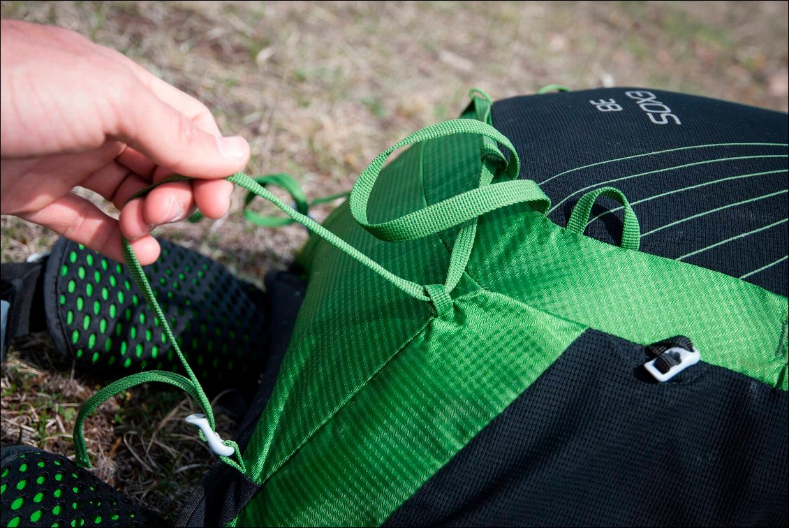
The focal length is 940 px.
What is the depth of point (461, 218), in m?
0.48
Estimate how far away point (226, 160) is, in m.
0.45
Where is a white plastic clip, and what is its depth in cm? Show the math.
Location: (677, 368)
Edge pixels: (649, 372), (698, 352)
Apparent size = √((698 − 649)² + (372 − 352)²) = 53 px
Physical size ≈ 2.6 cm
Depth = focal length × physical size / apparent size = 940 × 2.6 / 53 = 46.1 cm
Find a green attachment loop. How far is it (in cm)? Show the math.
Location: (448, 206)
Edge pixels: (350, 209), (532, 181)
Apparent size = √((532 − 350)² + (209 − 181)²) = 184 px
Physical size ≈ 9.3 cm
Depth = focal length × physical size / apparent size = 940 × 9.3 / 184 = 47.5 cm
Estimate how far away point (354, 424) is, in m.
0.48
